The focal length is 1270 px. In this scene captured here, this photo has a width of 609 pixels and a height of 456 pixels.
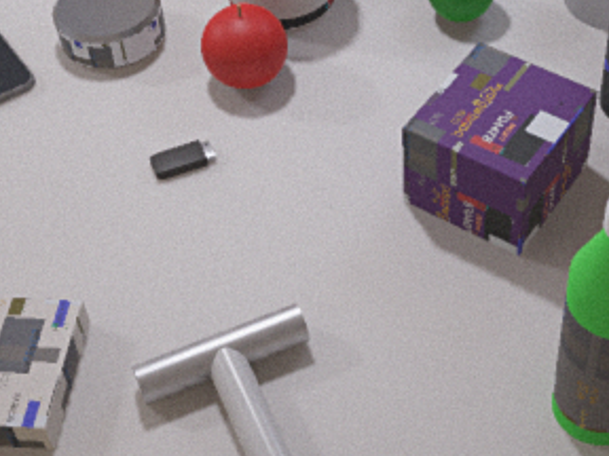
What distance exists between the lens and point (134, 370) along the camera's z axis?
31.45 inches

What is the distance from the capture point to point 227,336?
810 mm

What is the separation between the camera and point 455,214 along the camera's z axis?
87.7 centimetres

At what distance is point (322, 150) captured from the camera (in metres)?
0.94

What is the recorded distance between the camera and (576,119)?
0.84 metres

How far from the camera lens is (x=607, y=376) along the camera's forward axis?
0.71 meters
